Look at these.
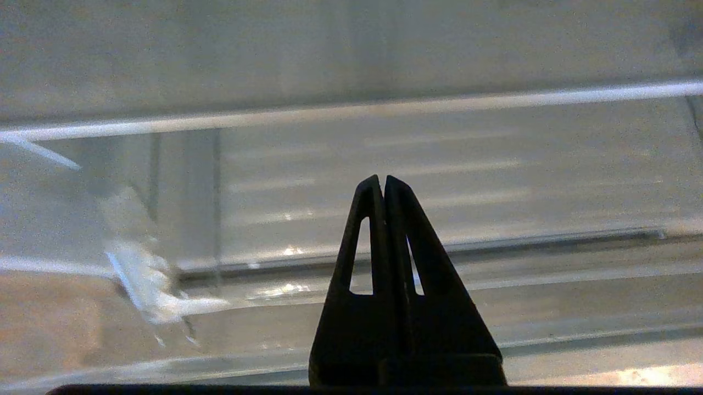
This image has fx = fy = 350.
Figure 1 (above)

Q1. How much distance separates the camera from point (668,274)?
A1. 28.5cm.

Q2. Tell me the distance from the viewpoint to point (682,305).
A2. 28.4cm.

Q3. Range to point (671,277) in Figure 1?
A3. 28.4cm.

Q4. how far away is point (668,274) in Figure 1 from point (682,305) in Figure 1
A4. 2.7cm.

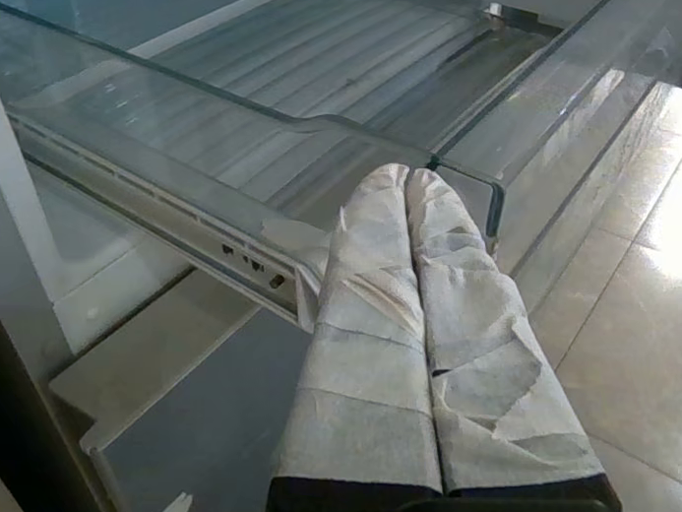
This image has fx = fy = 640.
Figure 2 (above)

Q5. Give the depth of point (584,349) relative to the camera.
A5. 131.6cm.

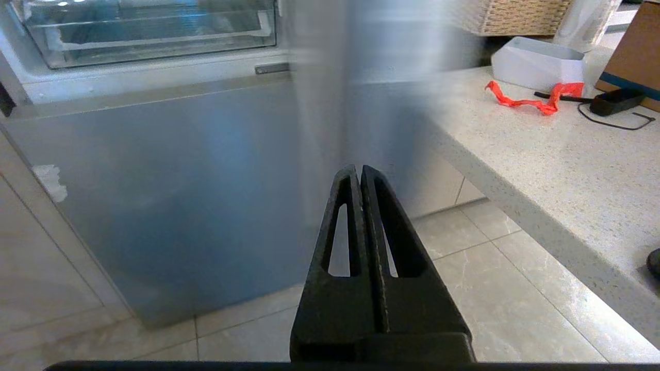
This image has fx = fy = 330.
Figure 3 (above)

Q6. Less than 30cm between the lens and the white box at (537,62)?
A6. No.

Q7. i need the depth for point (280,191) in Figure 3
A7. 88.4cm.

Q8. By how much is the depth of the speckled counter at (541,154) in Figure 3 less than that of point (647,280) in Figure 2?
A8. 102.9cm.

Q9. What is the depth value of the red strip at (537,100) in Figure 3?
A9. 48.6cm.

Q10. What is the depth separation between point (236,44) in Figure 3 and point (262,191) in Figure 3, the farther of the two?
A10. 15.2cm.

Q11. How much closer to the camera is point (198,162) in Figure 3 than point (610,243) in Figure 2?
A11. 76.7cm.

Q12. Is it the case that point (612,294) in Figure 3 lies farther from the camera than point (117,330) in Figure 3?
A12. No.

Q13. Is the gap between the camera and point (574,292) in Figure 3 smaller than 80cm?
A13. No.

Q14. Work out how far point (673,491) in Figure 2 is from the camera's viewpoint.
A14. 112.2cm.

